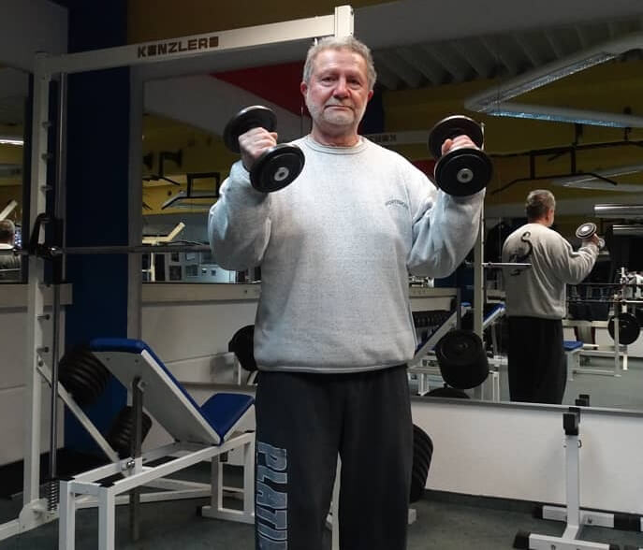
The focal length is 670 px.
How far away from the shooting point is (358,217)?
1085 mm

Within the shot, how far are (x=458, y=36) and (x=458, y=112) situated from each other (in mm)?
314

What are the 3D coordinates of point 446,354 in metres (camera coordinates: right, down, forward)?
(0.51, 0.32, 2.69)

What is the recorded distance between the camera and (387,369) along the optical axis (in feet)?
3.59

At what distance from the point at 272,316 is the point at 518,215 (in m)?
1.87

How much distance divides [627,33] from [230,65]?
1.68 meters

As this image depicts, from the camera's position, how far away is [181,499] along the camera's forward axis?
2684mm

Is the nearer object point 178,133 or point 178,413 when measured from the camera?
point 178,413

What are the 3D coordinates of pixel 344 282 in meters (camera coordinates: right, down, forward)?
(0.04, 0.01, 1.06)

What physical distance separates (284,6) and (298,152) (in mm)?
2213

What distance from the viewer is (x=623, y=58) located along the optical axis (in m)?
2.55

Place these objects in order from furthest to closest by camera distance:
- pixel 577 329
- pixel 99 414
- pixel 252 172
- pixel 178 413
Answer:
1. pixel 99 414
2. pixel 577 329
3. pixel 178 413
4. pixel 252 172

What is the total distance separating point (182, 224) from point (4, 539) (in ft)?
5.13

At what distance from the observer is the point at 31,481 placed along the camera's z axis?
226 cm

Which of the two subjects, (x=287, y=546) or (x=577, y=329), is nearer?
(x=287, y=546)

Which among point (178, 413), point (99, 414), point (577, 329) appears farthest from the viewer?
point (99, 414)

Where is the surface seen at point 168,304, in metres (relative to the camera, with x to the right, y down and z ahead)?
(-0.74, 0.14, 3.22)

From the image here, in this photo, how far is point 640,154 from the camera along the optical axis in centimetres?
253

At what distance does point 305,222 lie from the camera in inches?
42.1

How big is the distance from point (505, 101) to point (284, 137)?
948 mm

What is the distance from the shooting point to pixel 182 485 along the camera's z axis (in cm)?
275

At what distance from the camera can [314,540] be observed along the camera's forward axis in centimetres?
107

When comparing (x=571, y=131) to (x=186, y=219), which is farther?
(x=186, y=219)
